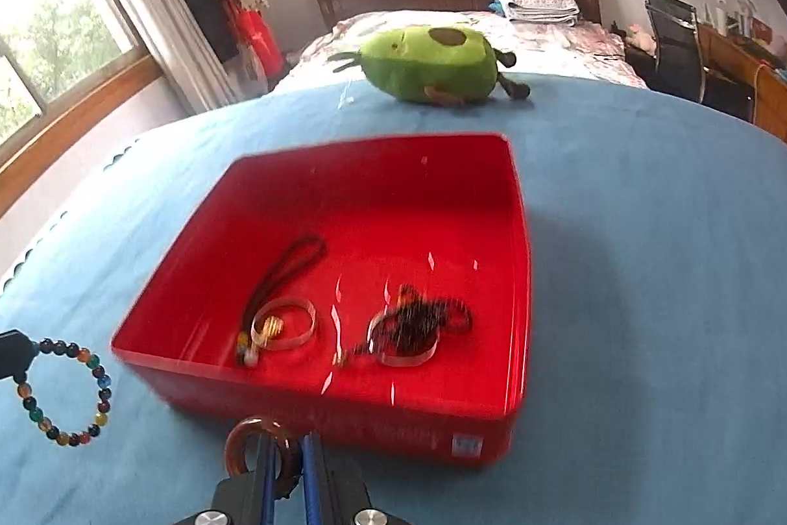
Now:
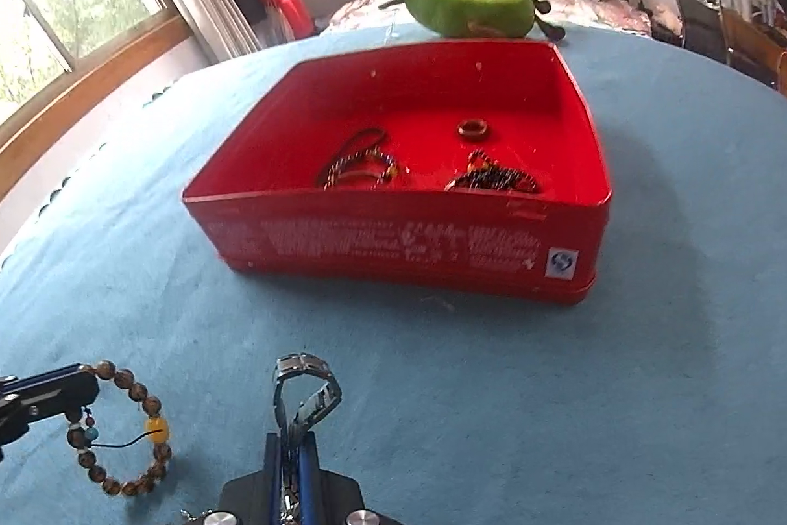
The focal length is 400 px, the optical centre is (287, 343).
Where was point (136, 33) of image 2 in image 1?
[107, 74]
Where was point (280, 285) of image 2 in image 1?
[208, 429]
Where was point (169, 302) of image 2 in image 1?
[113, 429]
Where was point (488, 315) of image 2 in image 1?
[395, 480]
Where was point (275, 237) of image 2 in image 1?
[197, 394]
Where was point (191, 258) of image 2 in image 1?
[133, 382]
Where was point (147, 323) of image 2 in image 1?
[96, 448]
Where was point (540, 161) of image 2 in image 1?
[480, 281]
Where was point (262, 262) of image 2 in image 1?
[191, 404]
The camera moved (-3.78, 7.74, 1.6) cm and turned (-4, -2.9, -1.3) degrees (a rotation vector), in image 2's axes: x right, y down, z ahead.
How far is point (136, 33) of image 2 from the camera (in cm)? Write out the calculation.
Same point in image 1: (107, 74)
Lens distortion: too large to triangulate
Depth by eye ≈ 136.9 cm
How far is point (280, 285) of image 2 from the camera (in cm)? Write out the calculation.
Same point in image 1: (208, 429)
Lens distortion: small
Without the rotation = (208, 429) rotated by (4, 2.9, 1.3) degrees = (228, 398)
Shift in y = 398 − 285 = 113 px
Pixels from centre = 398 − 343 = 55 px
Depth = (focal length × move down − pixels from centre × move ahead) / shift = (400 × 7.74 − 55 × 1.6) / 113 = (3096 − 88) / 113 = 3008 / 113 = 26.6 cm
